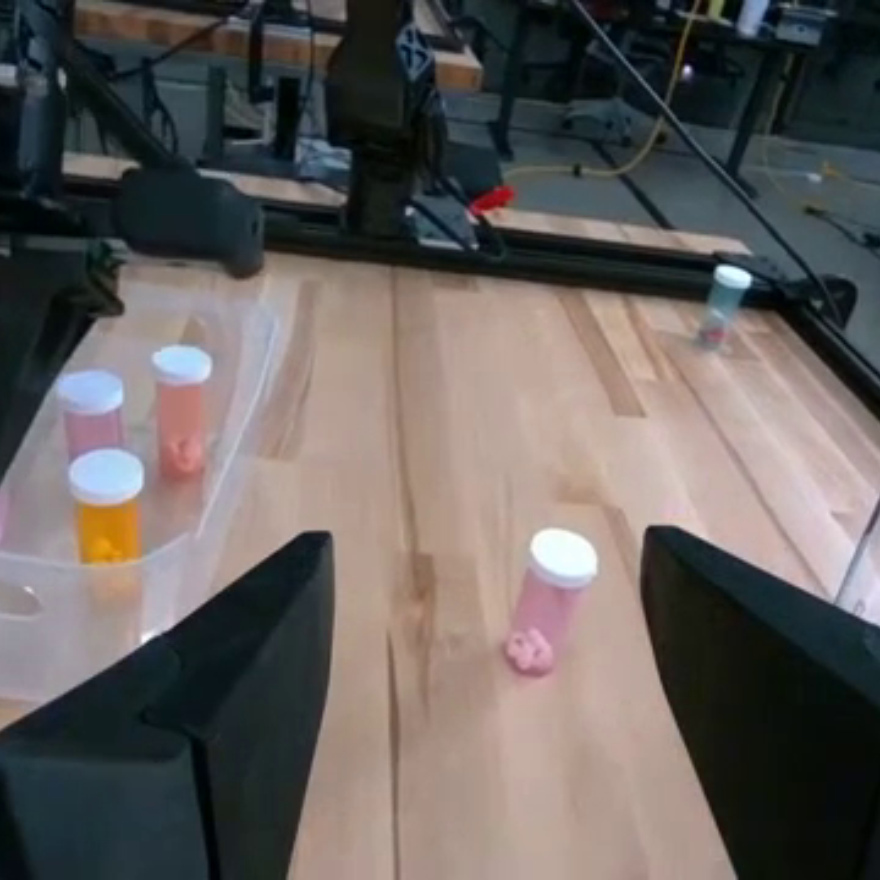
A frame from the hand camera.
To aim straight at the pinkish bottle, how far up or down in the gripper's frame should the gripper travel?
11.0 cm down.
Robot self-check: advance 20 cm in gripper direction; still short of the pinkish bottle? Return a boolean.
False
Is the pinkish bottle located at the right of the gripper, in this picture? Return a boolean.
True
